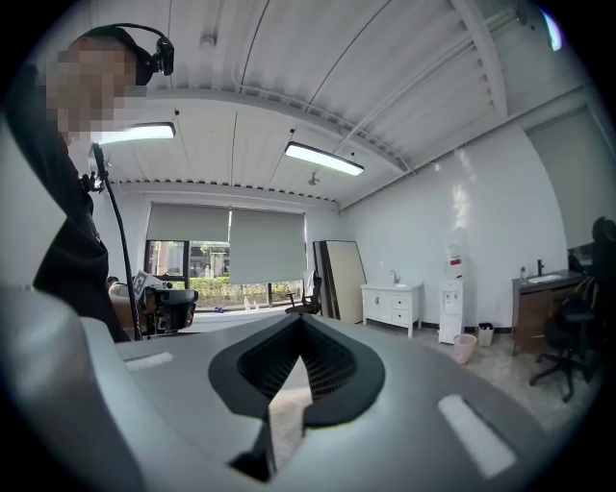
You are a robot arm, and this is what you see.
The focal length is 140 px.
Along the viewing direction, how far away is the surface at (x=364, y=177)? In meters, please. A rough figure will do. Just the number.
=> 2.72
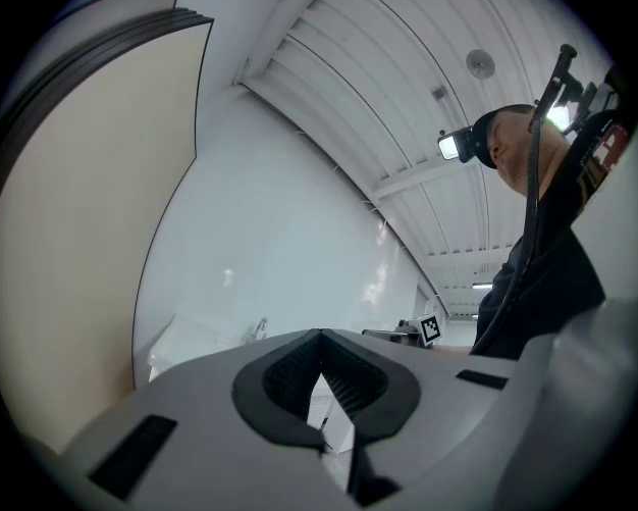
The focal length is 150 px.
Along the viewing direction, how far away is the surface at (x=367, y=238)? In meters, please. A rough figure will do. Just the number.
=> 1.95
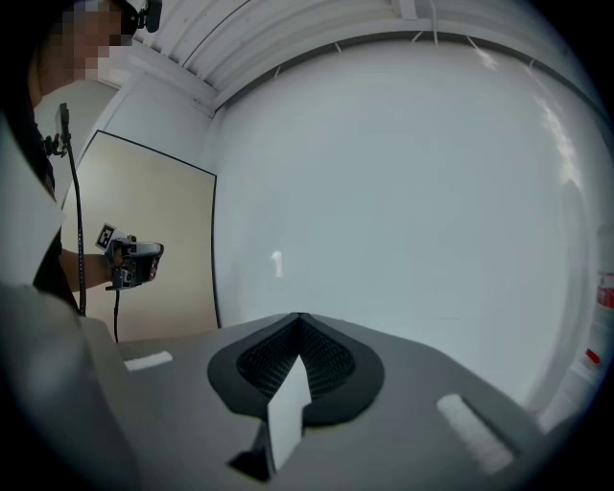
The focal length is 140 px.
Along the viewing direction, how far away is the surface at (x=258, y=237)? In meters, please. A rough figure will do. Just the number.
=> 0.71
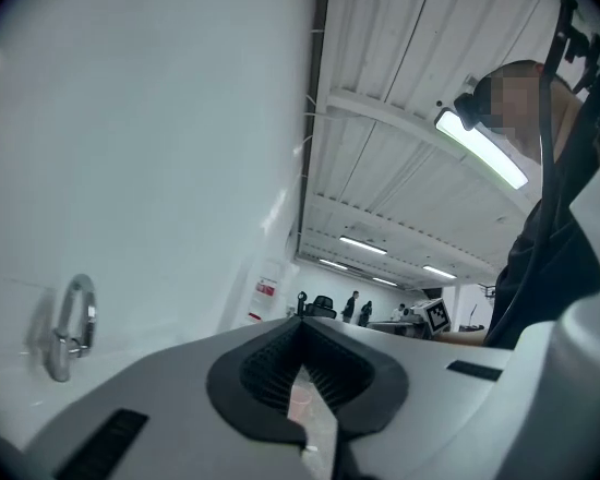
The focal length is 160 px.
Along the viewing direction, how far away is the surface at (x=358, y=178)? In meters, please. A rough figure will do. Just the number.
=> 2.33
